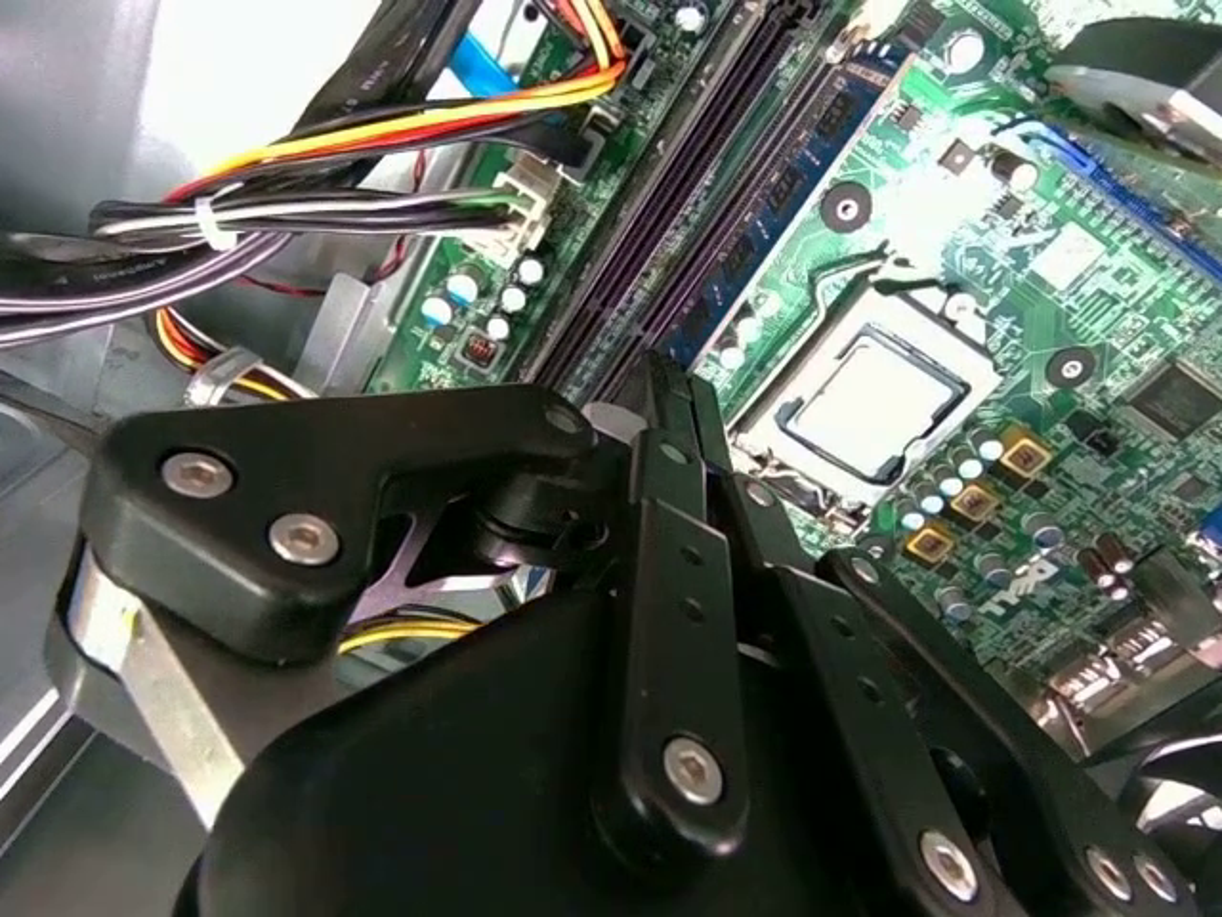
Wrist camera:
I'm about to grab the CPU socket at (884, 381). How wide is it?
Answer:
0.056 meters
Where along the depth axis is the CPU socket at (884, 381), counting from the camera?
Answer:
0.197 meters
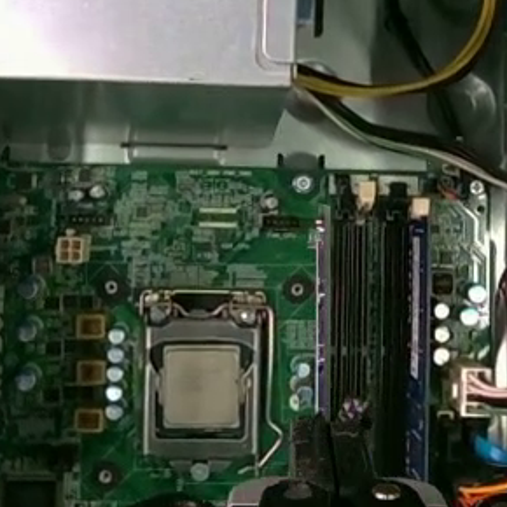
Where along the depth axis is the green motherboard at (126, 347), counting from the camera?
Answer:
0.277 meters
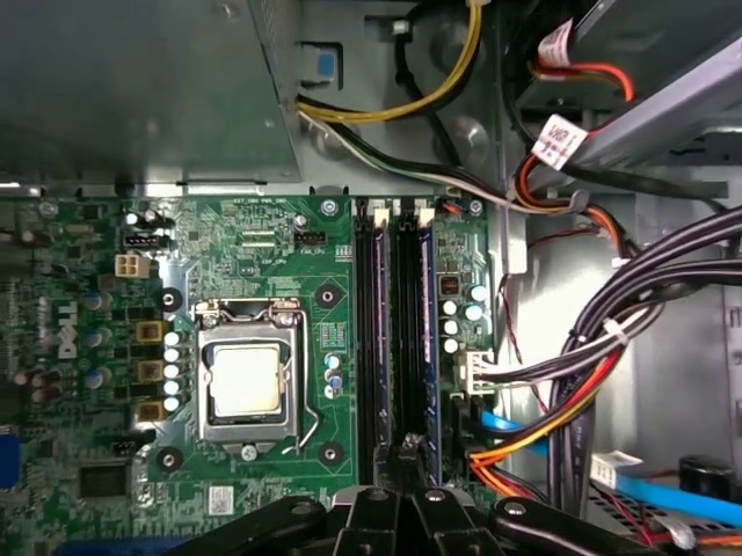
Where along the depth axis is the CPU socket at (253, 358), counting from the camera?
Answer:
0.214 meters
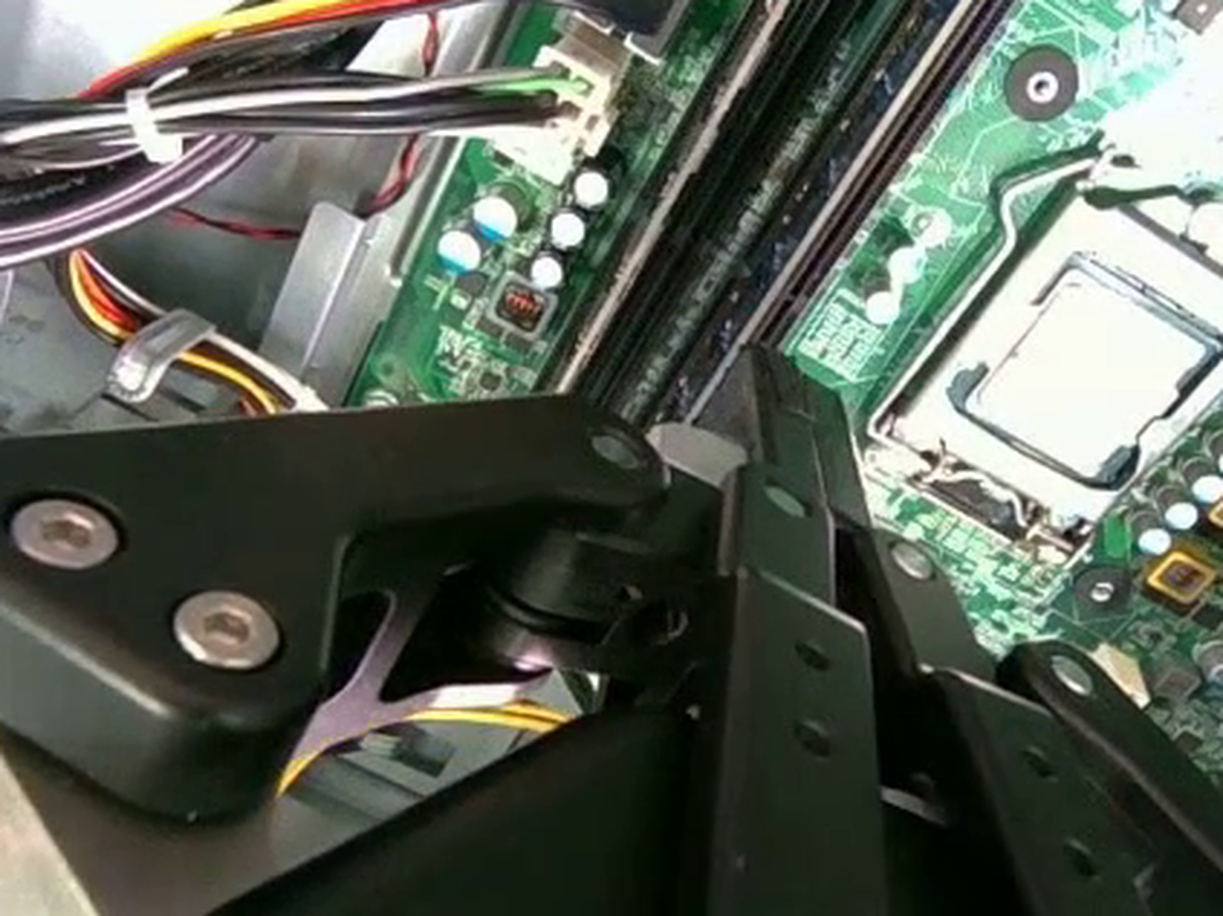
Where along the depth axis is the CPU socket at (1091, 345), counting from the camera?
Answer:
0.208 meters
